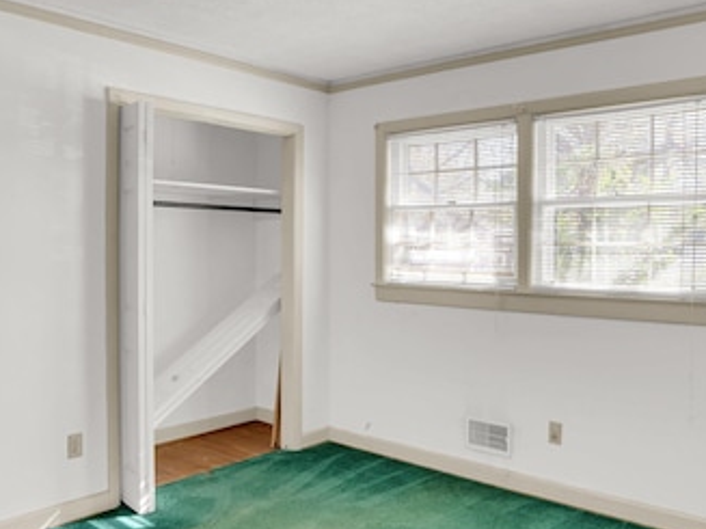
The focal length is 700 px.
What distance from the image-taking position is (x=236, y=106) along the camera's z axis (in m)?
4.35

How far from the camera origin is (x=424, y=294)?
4.39 m

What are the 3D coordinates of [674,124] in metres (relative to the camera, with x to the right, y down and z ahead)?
(1.58, -0.69, 3.41)

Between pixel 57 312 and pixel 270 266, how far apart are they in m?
2.25

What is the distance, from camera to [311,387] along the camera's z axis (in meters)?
4.89

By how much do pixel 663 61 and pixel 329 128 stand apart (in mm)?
2311

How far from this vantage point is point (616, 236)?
359 cm

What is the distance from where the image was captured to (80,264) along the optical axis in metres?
3.59

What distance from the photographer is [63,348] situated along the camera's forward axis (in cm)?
354

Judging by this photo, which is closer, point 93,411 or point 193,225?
point 93,411

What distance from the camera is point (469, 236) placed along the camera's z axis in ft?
14.0

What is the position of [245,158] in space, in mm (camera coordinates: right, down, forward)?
(-851, -843, 5618)

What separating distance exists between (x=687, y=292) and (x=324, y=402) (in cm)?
256

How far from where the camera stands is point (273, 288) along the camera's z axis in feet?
17.4

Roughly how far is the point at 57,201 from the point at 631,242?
2871mm

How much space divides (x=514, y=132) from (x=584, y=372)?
4.59 ft

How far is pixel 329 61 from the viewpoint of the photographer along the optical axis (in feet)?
14.3

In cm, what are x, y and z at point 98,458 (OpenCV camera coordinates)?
(-131, 100, 369)

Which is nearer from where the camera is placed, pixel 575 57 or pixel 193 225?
pixel 575 57

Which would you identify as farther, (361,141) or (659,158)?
(361,141)

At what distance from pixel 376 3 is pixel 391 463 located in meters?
2.77
